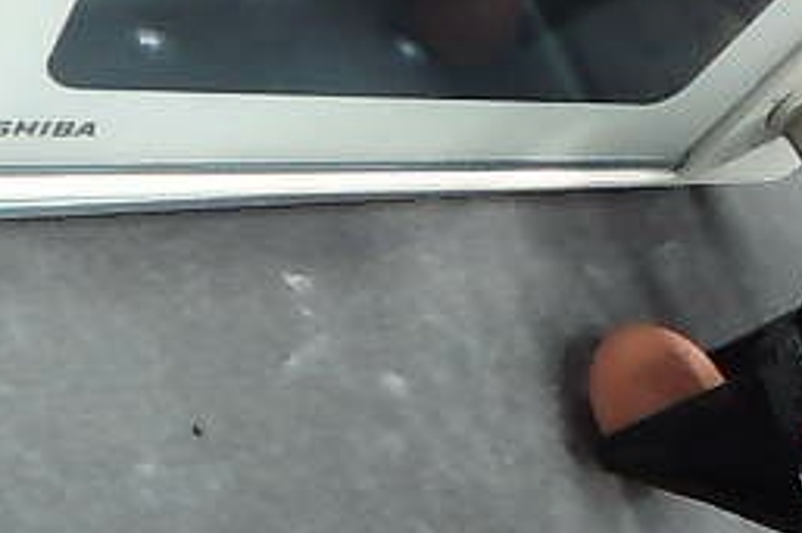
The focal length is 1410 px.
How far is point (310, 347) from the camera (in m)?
0.434
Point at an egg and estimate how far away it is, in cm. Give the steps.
Location: (647, 366)
Endpoints: (589, 392), (697, 343)
Apparent span = sqrt((697 - 589)**2 + (392 - 343)**2) = 119 px
Real span ~ 3.8 cm
Depth = focal length * real span / apparent span = 1410 * 3.8 / 119 = 45.0 cm
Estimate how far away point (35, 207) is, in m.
0.386
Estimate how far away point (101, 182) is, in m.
0.390
